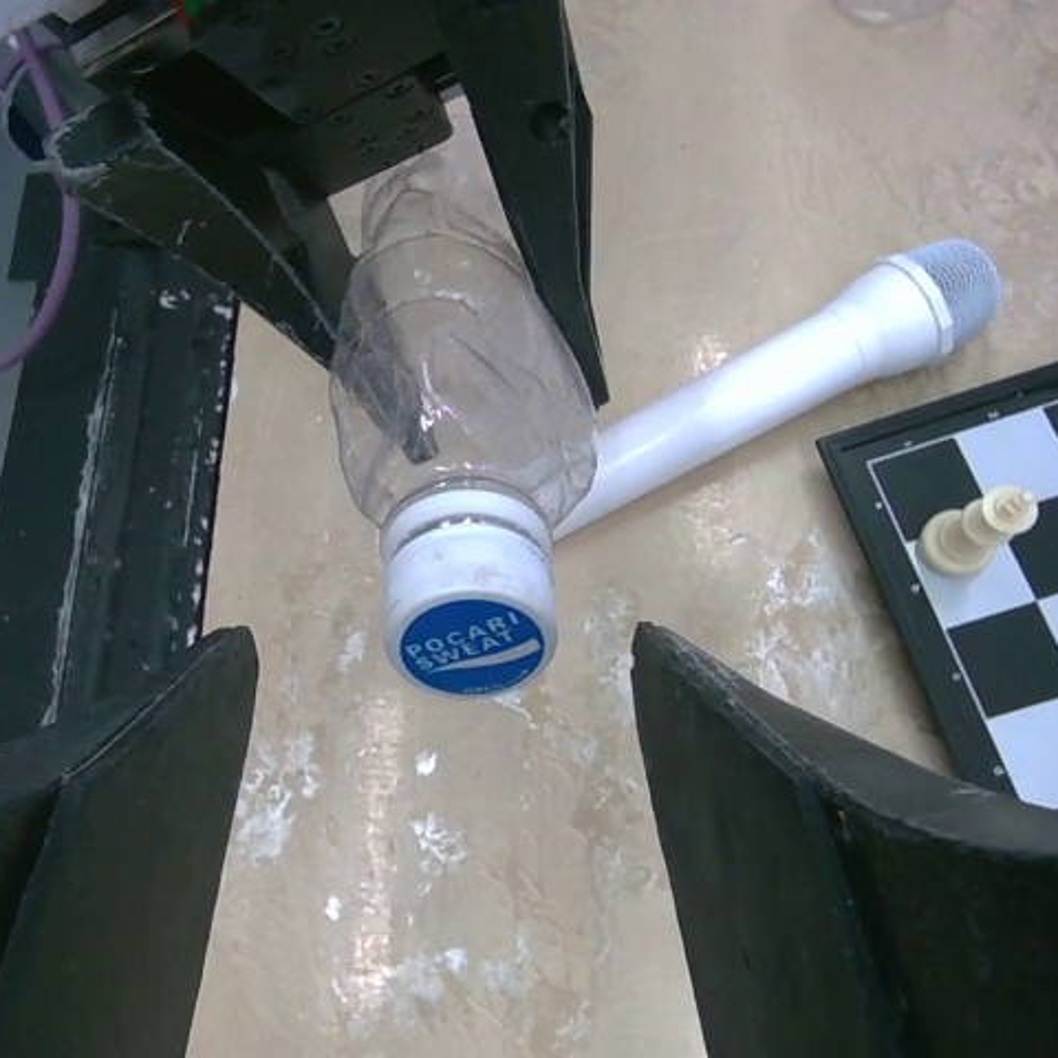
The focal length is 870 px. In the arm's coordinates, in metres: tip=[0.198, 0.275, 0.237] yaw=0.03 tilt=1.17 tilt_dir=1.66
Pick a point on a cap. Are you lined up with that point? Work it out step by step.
Cap: pixel (468, 583)
Going straight down, the gripper lands at: (441, 646)
Offset right in the picture ≈ 0.006 m
Offset up in the picture ≈ 0.009 m
Picture right, in the arm's axes = (cos(yaw), sin(yaw)) = (cos(0.03), sin(0.03)) = (1.000, 0.030)
Picture up, in the arm's axes = (-sin(yaw), cos(yaw)) = (-0.030, 1.000)
Move = offset right × picture right + offset up × picture up = 0.006 × (1.000, 0.030) + 0.009 × (-0.030, 1.000) = (0.006, 0.009) m
Target = tip + move = (0.198, 0.275) + (0.006, 0.009) = (0.204, 0.284) m
Length of the move = √(0.006² + 0.009²) = 0.011 m
Lined up (within 0.02 m)? 0.011 < 0.02, so yes
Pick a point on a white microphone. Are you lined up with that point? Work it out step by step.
White microphone: pixel (924, 298)
Going straight down, the gripper lands at: (441, 646)
Offset right in the picture ≈ 0.162 m
Offset up in the picture ≈ 0.159 m
Picture right, in the arm's axes = (cos(yaw), sin(yaw)) = (cos(0.03), sin(0.03)) = (1.000, 0.030)
Picture up, in the arm's axes = (-sin(yaw), cos(yaw)) = (-0.030, 1.000)
Move = offset right × picture right + offset up × picture up = 0.162 × (1.000, 0.030) + 0.159 × (-0.030, 1.000) = (0.157, 0.164) m
Target = tip + move = (0.198, 0.275) + (0.157, 0.164) = (0.355, 0.439) m
Length of the move = √(0.157² + 0.164²) = 0.227 m
Lined up (within 0.02 m)? 0.227 ≥ 0.02, so no
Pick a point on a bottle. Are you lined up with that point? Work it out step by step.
Bottle: pixel (459, 395)
Going straight down, the gripper lands at: (441, 646)
Offset right in the picture ≈ 0.003 m
Offset up in the picture ≈ 0.049 m
Picture right, in the arm's axes = (cos(yaw), sin(yaw)) = (cos(0.03), sin(0.03)) = (1.000, 0.030)
Picture up, in the arm's axes = (-sin(yaw), cos(yaw)) = (-0.030, 1.000)
Move = offset right × picture right + offset up × picture up = 0.003 × (1.000, 0.030) + 0.049 × (-0.030, 1.000) = (0.002, 0.049) m
Target = tip + move = (0.198, 0.275) + (0.002, 0.049) = (0.200, 0.324) m
Length of the move = √(0.002² + 0.049²) = 0.049 m
Lined up (within 0.02 m)? 0.049 ≥ 0.02, so no
